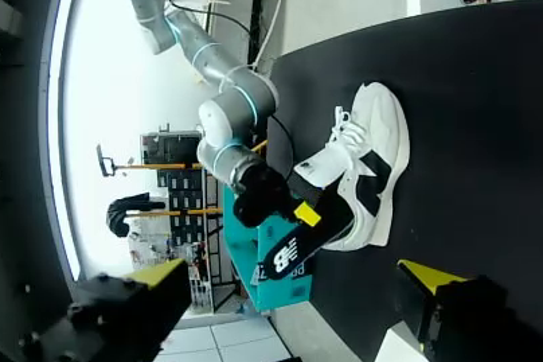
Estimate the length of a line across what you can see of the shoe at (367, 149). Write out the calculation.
Physical size ≈ 26.5 cm
Endpoints: (366, 245), (368, 85)
Size in the image = √((368 − 366)² + (245 − 85)²) = 160 px
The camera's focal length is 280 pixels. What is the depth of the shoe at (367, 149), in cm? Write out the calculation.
Distance from the camera = focal length × physical size ÷ size in the image = 280 × 26.5 ÷ 160 = 46.4 cm
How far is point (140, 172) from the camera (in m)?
3.084
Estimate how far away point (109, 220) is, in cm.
233.0
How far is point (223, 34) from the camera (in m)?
3.296
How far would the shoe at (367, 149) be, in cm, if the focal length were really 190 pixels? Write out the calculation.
Distance from the camera = focal length × physical size ÷ size in the image = 190 × 26.5 ÷ 160 = 31.5 cm
